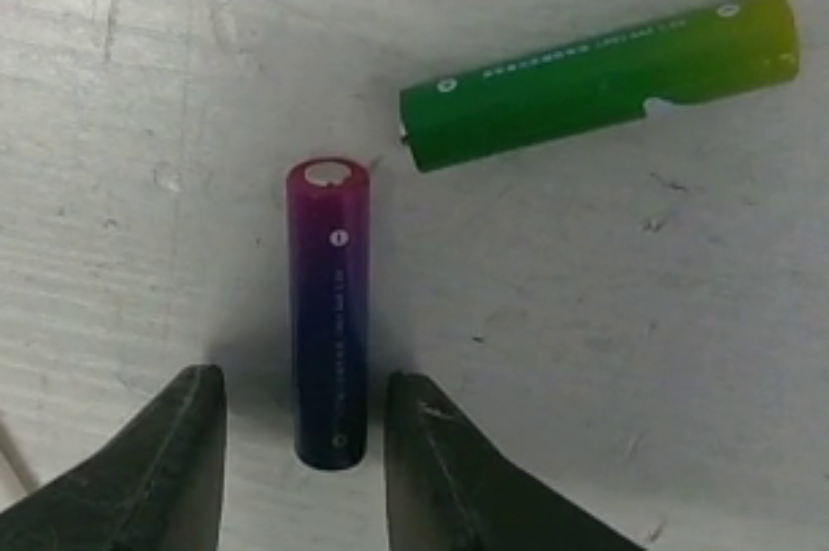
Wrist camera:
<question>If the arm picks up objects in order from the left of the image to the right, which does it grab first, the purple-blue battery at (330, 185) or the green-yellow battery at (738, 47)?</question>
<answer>the purple-blue battery</answer>
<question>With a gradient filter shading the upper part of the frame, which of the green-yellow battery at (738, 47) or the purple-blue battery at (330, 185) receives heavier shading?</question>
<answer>the green-yellow battery</answer>
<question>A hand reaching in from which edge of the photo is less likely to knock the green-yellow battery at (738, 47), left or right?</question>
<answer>left</answer>
